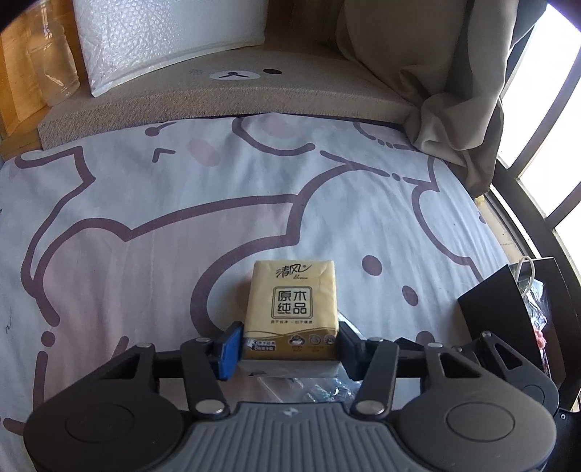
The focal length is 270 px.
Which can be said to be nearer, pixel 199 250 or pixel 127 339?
pixel 127 339

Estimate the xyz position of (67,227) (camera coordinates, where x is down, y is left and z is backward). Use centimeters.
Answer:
(-3.3, 19.7, -18.0)

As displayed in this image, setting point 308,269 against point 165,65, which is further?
point 165,65

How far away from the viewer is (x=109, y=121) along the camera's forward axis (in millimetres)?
240

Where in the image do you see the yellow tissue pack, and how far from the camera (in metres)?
(292,312), 0.138 metres

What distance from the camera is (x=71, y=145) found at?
0.733 feet

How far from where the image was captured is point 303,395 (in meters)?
0.162

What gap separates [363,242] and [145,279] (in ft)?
0.609

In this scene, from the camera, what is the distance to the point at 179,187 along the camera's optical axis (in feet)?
0.743

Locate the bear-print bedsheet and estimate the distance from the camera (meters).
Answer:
[146, 203], 0.210 meters

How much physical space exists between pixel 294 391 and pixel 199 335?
0.236ft

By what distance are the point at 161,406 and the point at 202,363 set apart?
2.7cm

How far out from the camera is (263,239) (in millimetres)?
217

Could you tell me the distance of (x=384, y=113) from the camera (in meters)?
0.364

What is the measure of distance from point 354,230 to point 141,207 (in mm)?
194

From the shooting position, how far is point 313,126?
326 mm

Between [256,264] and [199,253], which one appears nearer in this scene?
[256,264]

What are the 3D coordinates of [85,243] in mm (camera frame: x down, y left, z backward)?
(-17, 169, -178)

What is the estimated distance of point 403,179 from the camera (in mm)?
316
